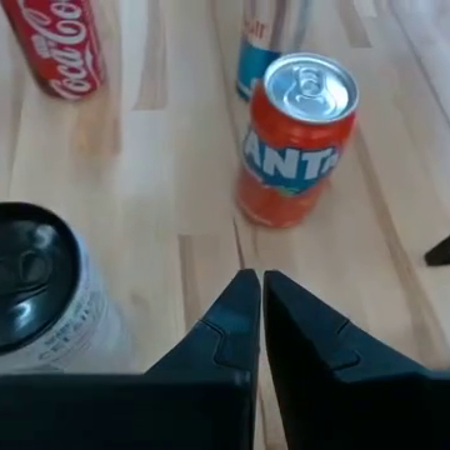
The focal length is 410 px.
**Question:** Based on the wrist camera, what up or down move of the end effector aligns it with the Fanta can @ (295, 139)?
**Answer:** up by 1.9 centimeters

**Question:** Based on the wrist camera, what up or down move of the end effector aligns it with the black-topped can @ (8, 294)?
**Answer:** down by 1.4 centimeters

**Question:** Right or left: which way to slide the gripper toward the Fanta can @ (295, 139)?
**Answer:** right

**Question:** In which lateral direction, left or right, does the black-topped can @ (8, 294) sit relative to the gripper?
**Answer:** left

